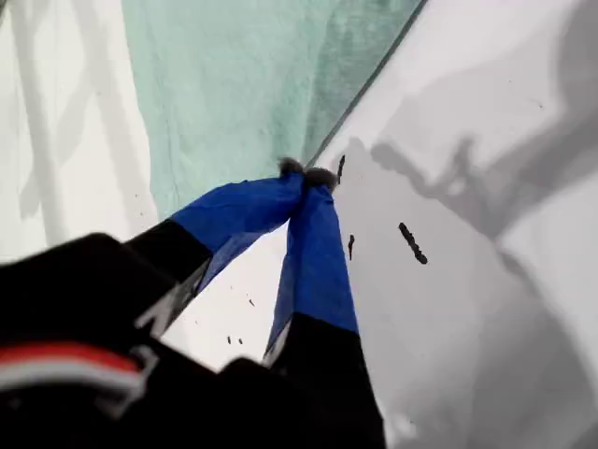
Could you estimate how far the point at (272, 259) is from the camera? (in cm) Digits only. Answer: 26.3
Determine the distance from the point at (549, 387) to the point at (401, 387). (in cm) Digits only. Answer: 6.3
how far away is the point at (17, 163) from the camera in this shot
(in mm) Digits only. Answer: 551
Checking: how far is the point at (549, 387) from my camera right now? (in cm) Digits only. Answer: 16.9
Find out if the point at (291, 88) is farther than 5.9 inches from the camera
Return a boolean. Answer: True
